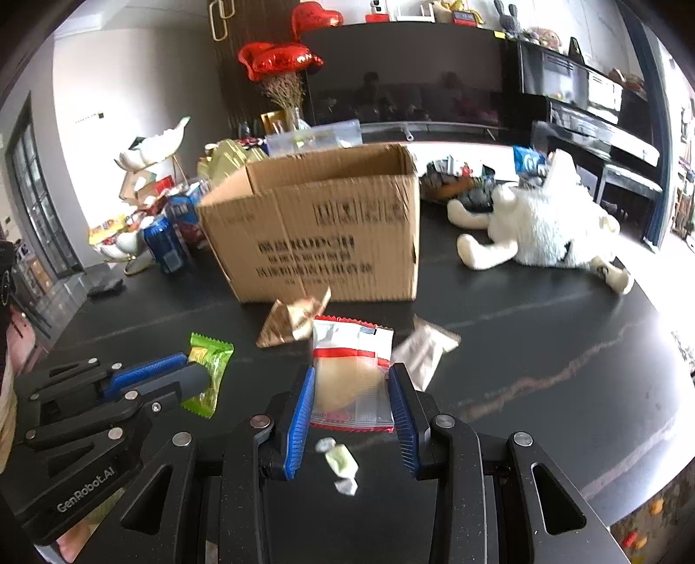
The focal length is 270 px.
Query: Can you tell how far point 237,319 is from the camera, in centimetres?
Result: The camera is 32.5 centimetres from point 237,319.
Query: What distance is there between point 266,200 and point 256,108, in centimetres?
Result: Around 174.2 centimetres, point to point.
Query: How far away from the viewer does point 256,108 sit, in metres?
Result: 1.380 metres or so.
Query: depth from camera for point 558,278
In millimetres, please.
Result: Roughly 307 millimetres.
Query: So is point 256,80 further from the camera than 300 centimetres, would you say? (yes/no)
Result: No
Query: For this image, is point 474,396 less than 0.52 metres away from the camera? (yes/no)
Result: Yes
